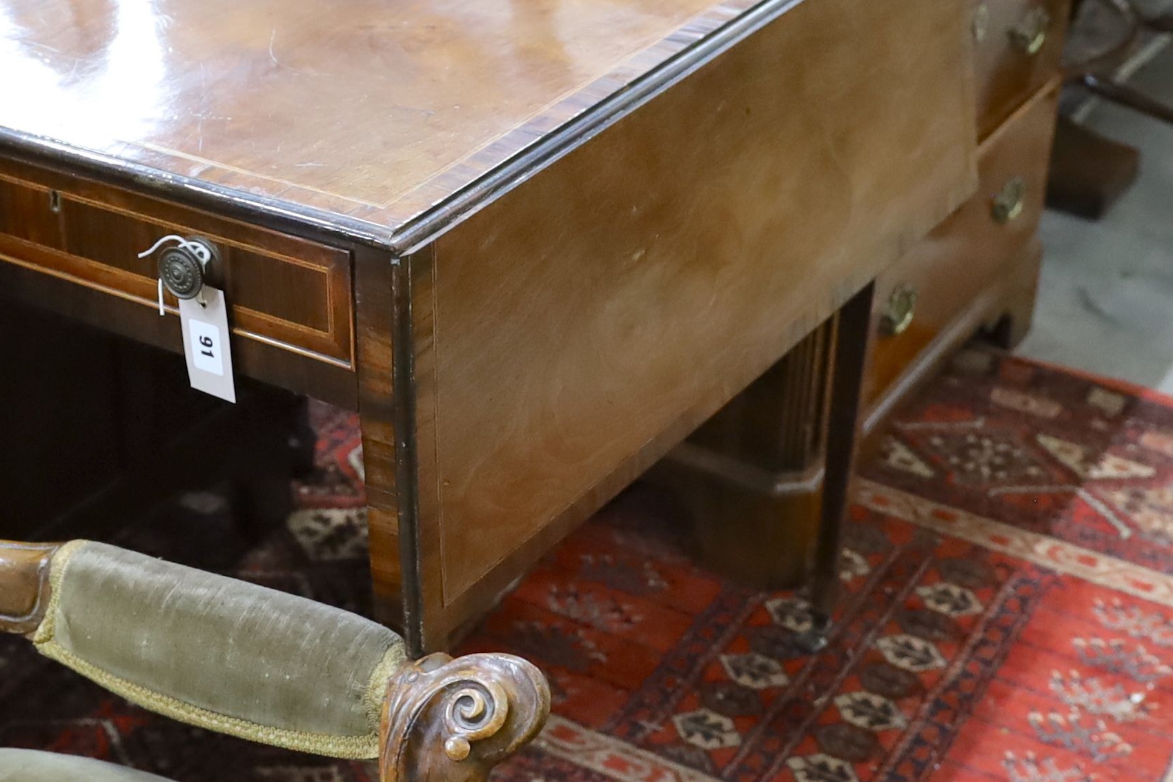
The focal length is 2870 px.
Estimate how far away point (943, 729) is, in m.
2.610
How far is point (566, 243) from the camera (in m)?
1.985
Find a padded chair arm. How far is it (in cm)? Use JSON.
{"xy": [220, 651], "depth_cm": 186.0}
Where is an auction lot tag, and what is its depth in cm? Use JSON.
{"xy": [208, 343], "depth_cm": 197.2}
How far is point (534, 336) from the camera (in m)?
1.975
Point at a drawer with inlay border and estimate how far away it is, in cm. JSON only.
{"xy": [81, 231], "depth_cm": 200.3}
